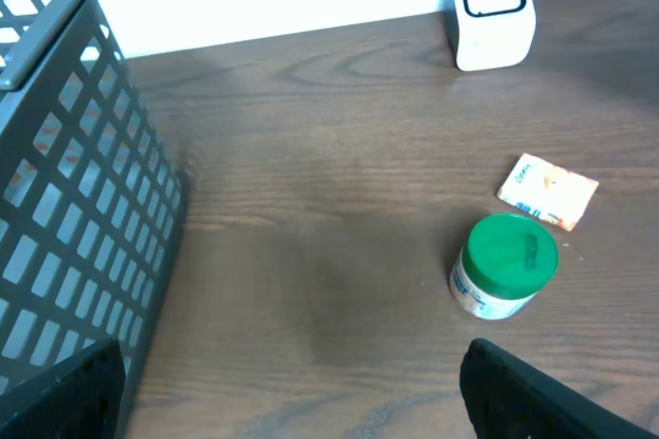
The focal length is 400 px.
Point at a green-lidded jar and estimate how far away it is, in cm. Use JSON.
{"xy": [504, 267], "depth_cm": 29.6}
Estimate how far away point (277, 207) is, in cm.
46.2
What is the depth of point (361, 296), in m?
0.394
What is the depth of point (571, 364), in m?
0.335
